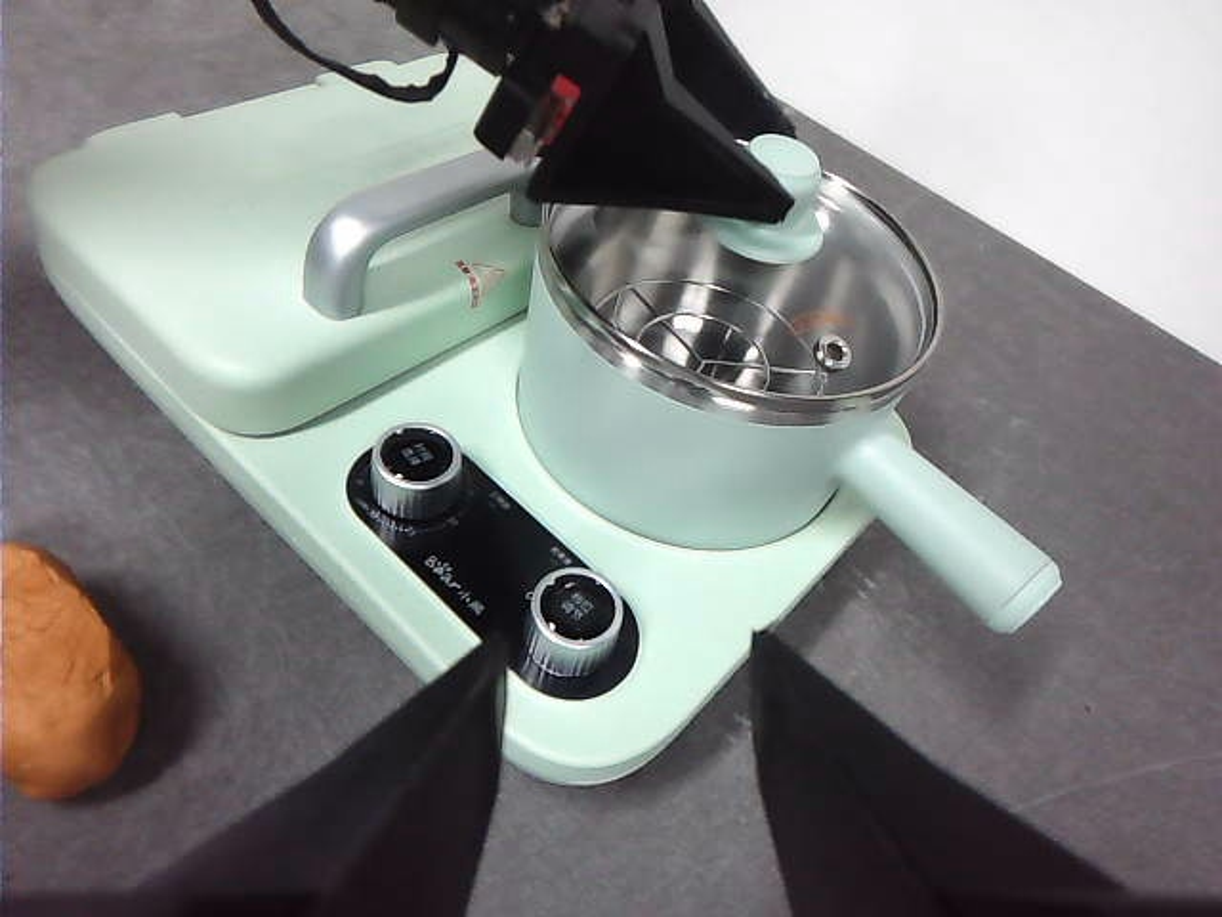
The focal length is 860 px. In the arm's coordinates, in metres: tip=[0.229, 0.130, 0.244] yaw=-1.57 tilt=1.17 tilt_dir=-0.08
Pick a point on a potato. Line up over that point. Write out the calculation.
Potato: at (58, 669)
Going straight down, the gripper lands: below the picture
Error right in the picture ≈ -0.155 m
Error up in the picture ≈ 0.081 m
Picture right, in the arm's axes = (cos(yaw), sin(yaw)) = (cos(-1.57), sin(-1.57)) = (0.001, -1.000)
Picture up, in the arm's axes = (-sin(yaw), cos(yaw)) = (1.000, 0.001)
Move = error right × picture right + error up × picture up = -0.155 × (0.001, -1.000) + 0.081 × (1.000, 0.001) = (0.081, 0.155) m
New position = tip + move = (0.229, 0.130) + (0.081, 0.155) = (0.310, 0.285) m
Distance to move = √(0.081² + 0.155²) = 0.175 m
Lined up already (within 0.02 m)? 0.175 ≥ 0.02, so no
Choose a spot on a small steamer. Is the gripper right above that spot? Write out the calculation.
Small steamer: at (669, 440)
Going straight down, the gripper lands: below the picture
Error right in the picture ≈ 0.032 m
Error up in the picture ≈ 0.152 m
Picture right, in the arm's axes = (cos(yaw), sin(yaw)) = (cos(-1.57), sin(-1.57)) = (0.001, -1.000)
Picture up, in the arm's axes = (-sin(yaw), cos(yaw)) = (1.000, 0.001)
Move = error right × picture right + error up × picture up = 0.032 × (0.001, -1.000) + 0.152 × (1.000, 0.001) = (0.152, -0.032) m
New position = tip + move = (0.229, 0.130) + (0.152, -0.032) = (0.381, 0.098) m
Distance to move = √(0.152² + (-0.032)²) = 0.155 m
Lined up (within 0.02 m)? 0.155 ≥ 0.02, so no
